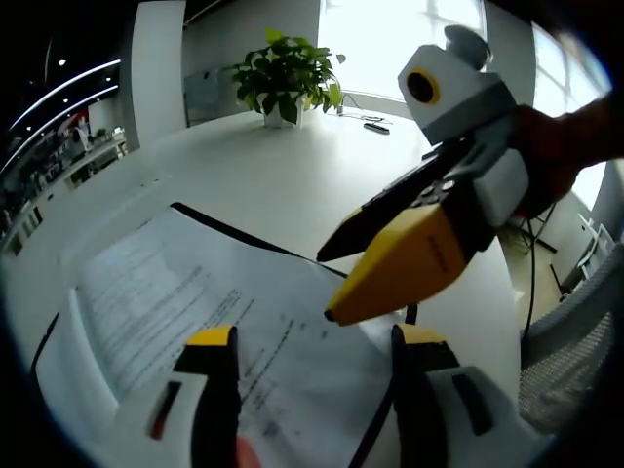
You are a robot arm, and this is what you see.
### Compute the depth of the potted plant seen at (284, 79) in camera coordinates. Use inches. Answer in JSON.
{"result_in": 18.5}

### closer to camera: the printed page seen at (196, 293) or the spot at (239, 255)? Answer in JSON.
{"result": "printed page seen at (196, 293)"}

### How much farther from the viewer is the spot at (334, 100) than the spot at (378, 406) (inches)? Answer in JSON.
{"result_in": 21.6}

